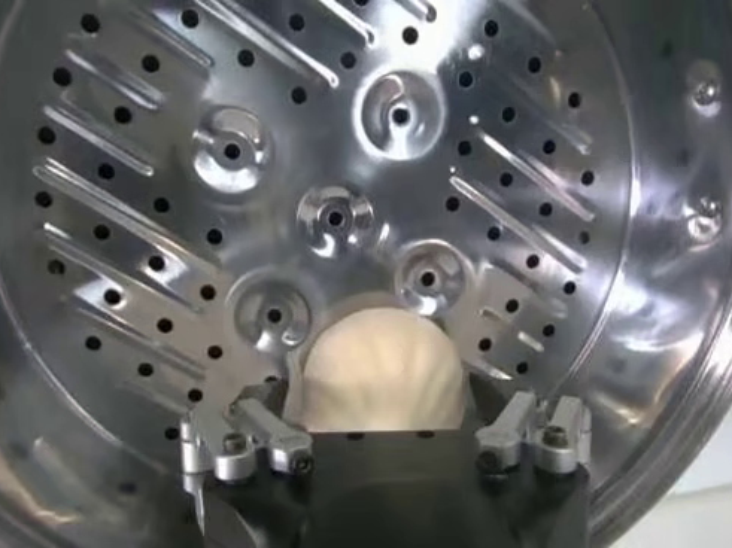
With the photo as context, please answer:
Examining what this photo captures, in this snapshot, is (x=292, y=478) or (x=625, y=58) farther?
(x=625, y=58)

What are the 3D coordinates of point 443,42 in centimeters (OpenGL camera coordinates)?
(3.3, 9.9, -21.1)

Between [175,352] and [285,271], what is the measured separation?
0.062 m

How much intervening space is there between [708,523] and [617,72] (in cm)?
49.5

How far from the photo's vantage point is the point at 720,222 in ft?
0.627

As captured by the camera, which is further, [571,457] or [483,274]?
[483,274]

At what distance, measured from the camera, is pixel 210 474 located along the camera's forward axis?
0.149 m

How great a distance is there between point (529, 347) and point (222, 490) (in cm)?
17.0

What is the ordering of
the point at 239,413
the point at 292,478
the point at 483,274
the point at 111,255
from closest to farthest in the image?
1. the point at 292,478
2. the point at 239,413
3. the point at 111,255
4. the point at 483,274

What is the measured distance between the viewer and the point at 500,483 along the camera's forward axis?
14.1 cm

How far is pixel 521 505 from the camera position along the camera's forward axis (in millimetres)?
132

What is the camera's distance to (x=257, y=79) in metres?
0.202

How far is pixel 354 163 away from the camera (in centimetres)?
21.7

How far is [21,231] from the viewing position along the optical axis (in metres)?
0.198

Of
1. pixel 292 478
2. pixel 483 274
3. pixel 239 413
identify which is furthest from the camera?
pixel 483 274

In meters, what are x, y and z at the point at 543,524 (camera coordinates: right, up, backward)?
(0.046, -0.066, -0.126)

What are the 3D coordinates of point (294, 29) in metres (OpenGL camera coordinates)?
(-0.029, 0.100, -0.202)

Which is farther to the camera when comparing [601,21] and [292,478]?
[601,21]

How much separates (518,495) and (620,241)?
157 mm

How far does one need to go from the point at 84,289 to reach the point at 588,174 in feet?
0.778

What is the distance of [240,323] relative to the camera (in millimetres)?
224

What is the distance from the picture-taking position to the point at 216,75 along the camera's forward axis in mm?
199

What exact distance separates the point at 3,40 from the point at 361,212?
0.149 metres
